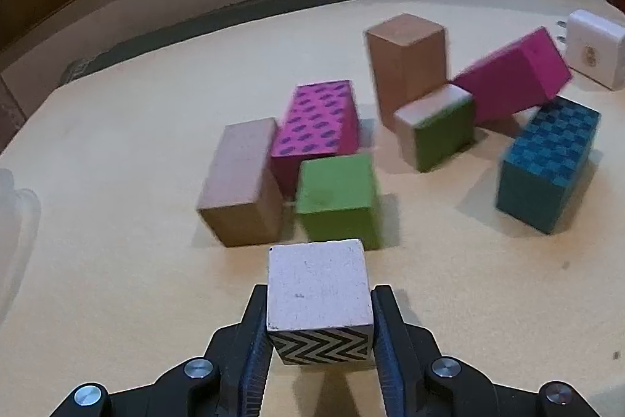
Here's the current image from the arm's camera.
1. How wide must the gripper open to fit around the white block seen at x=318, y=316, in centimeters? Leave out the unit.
2.8
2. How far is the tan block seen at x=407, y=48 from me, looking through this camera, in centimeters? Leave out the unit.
15.8
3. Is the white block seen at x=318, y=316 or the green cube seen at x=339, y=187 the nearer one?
white block
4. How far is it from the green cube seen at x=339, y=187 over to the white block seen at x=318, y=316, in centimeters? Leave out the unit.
6.2
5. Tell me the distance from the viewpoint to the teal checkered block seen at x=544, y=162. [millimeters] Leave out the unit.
130
